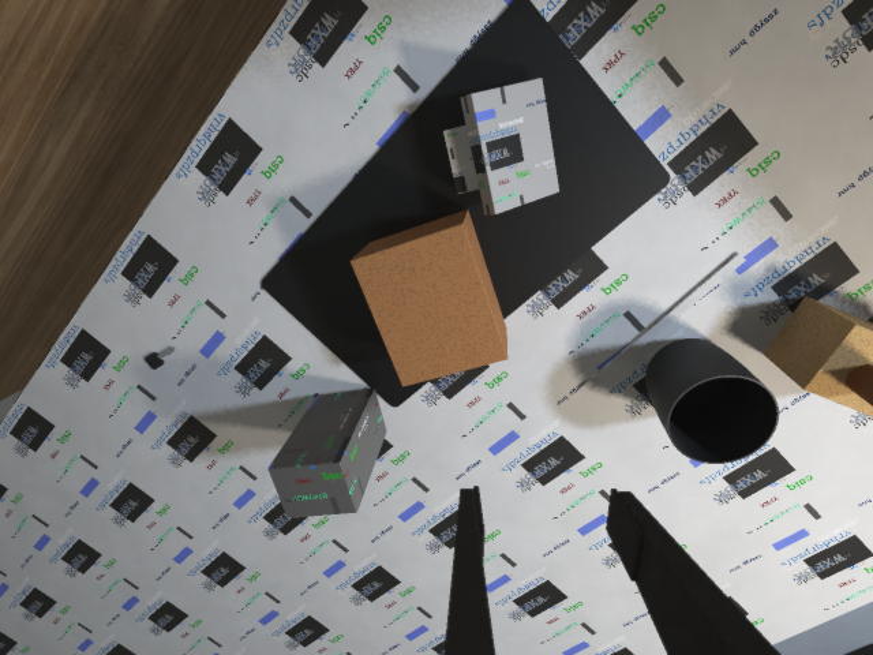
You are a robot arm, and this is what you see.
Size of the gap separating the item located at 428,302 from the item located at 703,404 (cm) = 15.2
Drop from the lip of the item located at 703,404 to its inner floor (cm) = 8.9
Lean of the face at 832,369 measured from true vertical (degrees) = 90
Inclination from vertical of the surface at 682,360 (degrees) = 2
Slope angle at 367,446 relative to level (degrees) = 90
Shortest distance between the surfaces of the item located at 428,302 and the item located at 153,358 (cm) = 27.7
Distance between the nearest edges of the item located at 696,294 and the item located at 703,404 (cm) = 1.6
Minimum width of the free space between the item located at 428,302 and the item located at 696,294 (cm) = 10.8
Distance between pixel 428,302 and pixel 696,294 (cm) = 26.9
